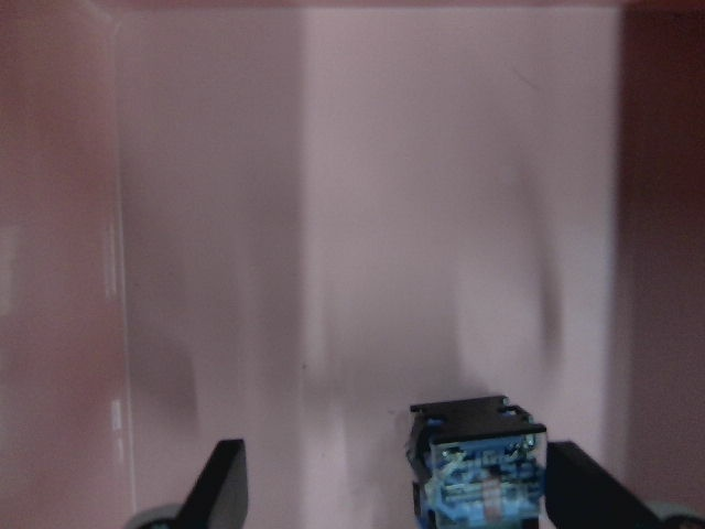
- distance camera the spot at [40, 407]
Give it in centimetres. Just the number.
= 15.3
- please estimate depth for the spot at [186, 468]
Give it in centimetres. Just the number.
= 16.7
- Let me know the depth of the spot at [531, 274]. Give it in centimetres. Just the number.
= 16.4
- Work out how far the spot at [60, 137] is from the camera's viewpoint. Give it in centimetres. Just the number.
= 15.2
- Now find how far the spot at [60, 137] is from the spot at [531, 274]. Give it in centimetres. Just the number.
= 15.1
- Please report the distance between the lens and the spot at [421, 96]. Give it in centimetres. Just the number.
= 16.0
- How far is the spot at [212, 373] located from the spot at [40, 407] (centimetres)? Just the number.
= 5.0
